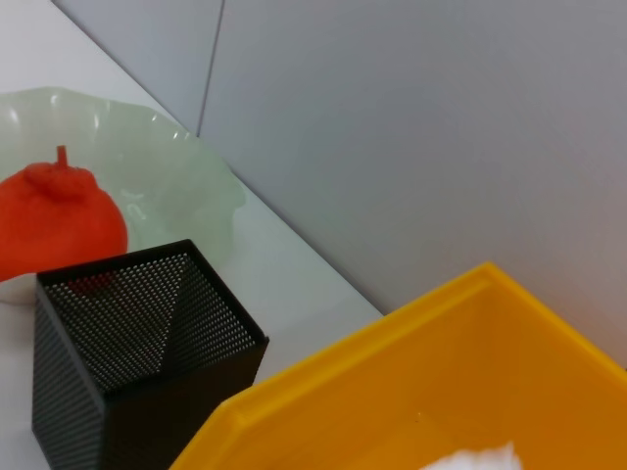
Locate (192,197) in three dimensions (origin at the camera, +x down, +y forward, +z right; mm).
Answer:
(-29, 449, -97)

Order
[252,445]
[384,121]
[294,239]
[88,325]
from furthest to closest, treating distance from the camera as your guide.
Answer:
[294,239]
[384,121]
[88,325]
[252,445]

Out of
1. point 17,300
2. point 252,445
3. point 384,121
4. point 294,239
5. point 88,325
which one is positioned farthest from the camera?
point 294,239

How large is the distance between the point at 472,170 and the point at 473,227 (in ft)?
0.120

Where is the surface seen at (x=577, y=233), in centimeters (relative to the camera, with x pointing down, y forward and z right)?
(-0.1, 33.0, 14.2)

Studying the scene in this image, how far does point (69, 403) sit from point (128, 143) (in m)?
0.270

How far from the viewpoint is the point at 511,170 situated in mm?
348

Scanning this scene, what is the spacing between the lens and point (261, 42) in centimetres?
46.9

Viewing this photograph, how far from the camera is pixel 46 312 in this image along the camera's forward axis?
9.52 inches

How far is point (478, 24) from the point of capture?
0.339 metres

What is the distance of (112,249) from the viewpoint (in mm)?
365

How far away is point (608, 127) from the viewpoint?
304 mm

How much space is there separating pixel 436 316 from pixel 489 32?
0.166m

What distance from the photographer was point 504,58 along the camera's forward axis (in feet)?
1.095

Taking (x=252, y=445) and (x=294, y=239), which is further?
(x=294, y=239)

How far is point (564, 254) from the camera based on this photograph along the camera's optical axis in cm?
33.8

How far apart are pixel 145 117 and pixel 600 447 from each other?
385mm

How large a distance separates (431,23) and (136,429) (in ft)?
0.909

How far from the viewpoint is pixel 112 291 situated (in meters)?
0.274

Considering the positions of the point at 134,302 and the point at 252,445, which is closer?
the point at 252,445

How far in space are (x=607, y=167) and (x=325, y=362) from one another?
18.4 cm

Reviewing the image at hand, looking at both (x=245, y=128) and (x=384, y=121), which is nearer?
(x=384, y=121)

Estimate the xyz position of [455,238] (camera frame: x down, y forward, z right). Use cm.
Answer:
(0.1, 38.9, 8.8)
